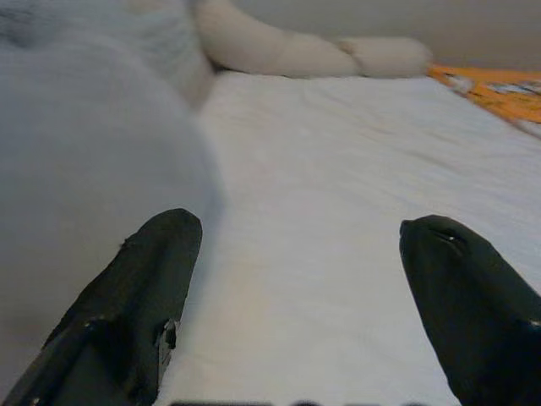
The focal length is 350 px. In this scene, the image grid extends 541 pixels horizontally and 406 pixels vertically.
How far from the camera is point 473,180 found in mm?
552

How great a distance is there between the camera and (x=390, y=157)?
1.978 feet

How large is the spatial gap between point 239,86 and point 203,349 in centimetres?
73.4

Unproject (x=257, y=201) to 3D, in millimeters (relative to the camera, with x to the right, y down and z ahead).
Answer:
(-21, -3, 461)

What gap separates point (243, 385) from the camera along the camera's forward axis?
25.5 cm

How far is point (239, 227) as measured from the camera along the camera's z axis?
0.410 m

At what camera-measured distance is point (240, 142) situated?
2.011 ft

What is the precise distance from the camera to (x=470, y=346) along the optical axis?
7.0 cm

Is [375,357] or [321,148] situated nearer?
[375,357]

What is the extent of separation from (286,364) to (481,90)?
0.966m

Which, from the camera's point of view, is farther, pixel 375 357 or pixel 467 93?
pixel 467 93

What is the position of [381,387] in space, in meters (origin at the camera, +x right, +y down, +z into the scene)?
(0.083, 0.141, 0.262)

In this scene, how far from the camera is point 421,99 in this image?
0.876 meters

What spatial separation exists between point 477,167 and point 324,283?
41.6 cm

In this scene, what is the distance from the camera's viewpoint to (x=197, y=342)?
0.281 metres

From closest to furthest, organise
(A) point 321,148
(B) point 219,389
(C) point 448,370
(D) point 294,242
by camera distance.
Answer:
1. (C) point 448,370
2. (B) point 219,389
3. (D) point 294,242
4. (A) point 321,148

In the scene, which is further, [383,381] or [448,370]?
[383,381]

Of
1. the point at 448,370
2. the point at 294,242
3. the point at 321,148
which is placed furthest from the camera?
the point at 321,148

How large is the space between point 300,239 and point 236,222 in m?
0.080

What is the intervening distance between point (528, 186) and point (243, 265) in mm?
487

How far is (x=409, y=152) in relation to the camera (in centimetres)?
62.5

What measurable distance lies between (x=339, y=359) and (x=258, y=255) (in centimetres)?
13.9

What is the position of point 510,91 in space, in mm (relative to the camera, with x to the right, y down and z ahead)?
(653, -310, 936)
